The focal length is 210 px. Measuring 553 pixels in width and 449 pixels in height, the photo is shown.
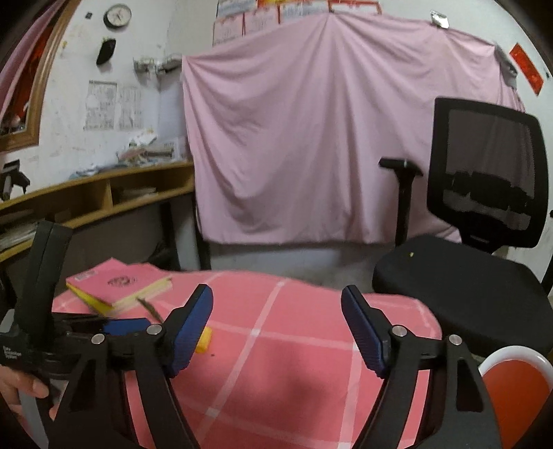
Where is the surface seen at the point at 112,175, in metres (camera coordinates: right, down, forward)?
(-0.571, -0.194, 0.571)

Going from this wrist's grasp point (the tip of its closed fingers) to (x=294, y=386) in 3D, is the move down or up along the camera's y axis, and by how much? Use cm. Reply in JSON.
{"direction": "down", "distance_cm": 9.5}

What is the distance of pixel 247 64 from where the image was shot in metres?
0.807

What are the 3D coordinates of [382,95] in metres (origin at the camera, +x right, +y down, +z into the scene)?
(0.462, -0.575, 0.683)

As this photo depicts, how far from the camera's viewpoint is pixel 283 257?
1097 mm

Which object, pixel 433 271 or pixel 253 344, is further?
pixel 433 271

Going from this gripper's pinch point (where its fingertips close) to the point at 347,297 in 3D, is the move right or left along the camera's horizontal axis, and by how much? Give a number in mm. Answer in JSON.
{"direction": "right", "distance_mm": 37}

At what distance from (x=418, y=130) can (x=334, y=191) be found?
48.6cm

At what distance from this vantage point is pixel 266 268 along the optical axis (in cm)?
115.0

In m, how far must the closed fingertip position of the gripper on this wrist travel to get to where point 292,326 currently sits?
0.111

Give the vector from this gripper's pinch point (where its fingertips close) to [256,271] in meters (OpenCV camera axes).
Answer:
(-0.100, 0.192, 1.048)

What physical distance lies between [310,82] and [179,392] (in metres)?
1.057

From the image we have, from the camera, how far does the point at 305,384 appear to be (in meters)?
0.145

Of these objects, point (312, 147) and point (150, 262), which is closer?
point (312, 147)

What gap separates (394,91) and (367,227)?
2.050 ft

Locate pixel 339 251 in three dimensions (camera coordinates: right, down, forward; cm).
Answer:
(31.3, 9.8, 98.5)

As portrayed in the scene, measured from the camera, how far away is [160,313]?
23.3 centimetres

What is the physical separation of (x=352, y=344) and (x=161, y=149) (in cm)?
110.6

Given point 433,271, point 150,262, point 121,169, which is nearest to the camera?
point 433,271

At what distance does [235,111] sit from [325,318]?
992mm

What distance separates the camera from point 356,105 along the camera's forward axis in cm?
72.7

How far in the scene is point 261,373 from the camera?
159mm

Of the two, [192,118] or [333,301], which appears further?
[192,118]

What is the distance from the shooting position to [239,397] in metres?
0.135

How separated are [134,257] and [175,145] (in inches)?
27.19

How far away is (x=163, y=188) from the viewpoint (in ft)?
3.367

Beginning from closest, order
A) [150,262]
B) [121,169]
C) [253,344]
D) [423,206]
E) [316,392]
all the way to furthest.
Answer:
[316,392] < [253,344] < [121,169] < [423,206] < [150,262]
